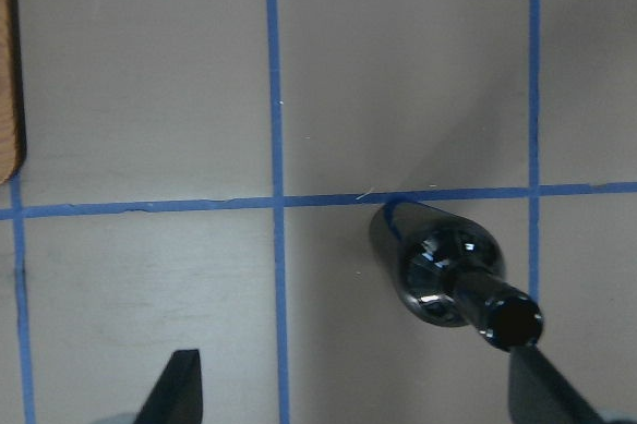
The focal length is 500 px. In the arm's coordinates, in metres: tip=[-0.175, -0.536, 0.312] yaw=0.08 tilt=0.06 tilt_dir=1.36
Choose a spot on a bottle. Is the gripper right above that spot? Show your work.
Bottle: pixel (444, 261)
Going straight down, the gripper lands at: (320, 224)
Gap right in the picture ≈ 0.071 m
Gap up in the picture ≈ 0.000 m
Picture right, in the arm's axes = (cos(yaw), sin(yaw)) = (cos(0.08), sin(0.08)) = (0.997, 0.080)
Picture up, in the arm's axes = (-sin(yaw), cos(yaw)) = (-0.080, 0.997)
Move = gap right × picture right + gap up × picture up = 0.071 × (0.997, 0.080) + 0.000 × (-0.080, 0.997) = (0.071, 0.006) m
New position = tip + move = (-0.175, -0.536) + (0.071, 0.006) = (-0.104, -0.530) m
Length of the move = √(0.071² + 0.006²) = 0.071 m
Lined up (within 0.02 m)? 0.071 ≥ 0.02, so no
